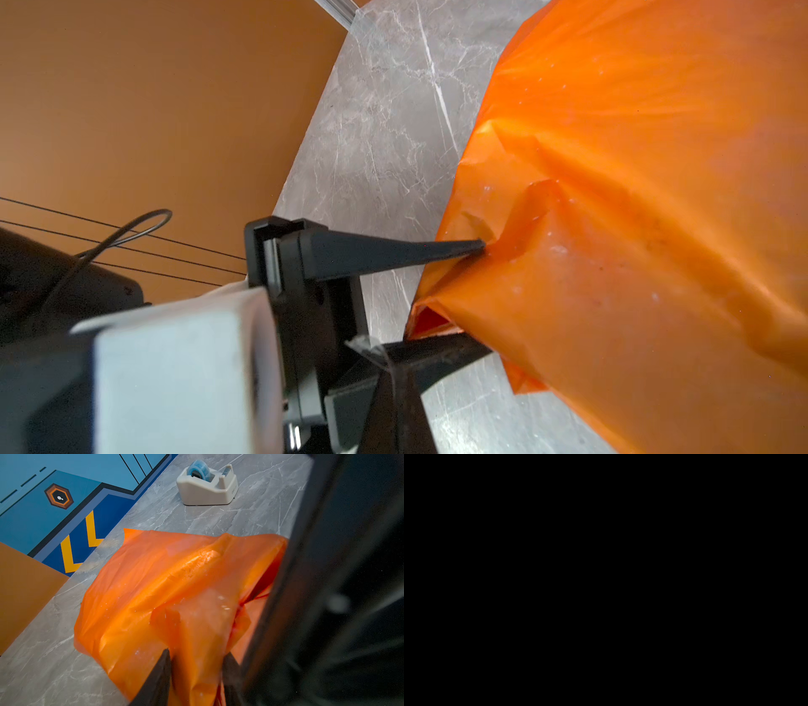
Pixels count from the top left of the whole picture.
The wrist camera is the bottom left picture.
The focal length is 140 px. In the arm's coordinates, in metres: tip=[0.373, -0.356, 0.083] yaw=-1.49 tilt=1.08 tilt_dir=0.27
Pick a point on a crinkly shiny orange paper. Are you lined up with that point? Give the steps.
Crinkly shiny orange paper: at (164, 584)
Where the gripper would land if lowered vertically: (195, 659)
Error right in the picture ≈ -0.024 m
Error up in the picture ≈ 0.052 m
Picture right, in the arm's axes = (cos(yaw), sin(yaw)) = (cos(-1.49), sin(-1.49)) = (0.081, -0.997)
Picture up, in the arm's axes = (-sin(yaw), cos(yaw)) = (0.997, 0.081)
Move = error right · picture right + error up · picture up = -0.024 · (0.081, -0.997) + 0.052 · (0.997, 0.081) = (0.050, 0.028) m
New position = tip + move = (0.373, -0.356) + (0.050, 0.028) = (0.423, -0.328) m
Distance to move = √(0.050² + 0.028²) = 0.057 m
Lined up (within 0.02 m)? 0.057 ≥ 0.02, so no
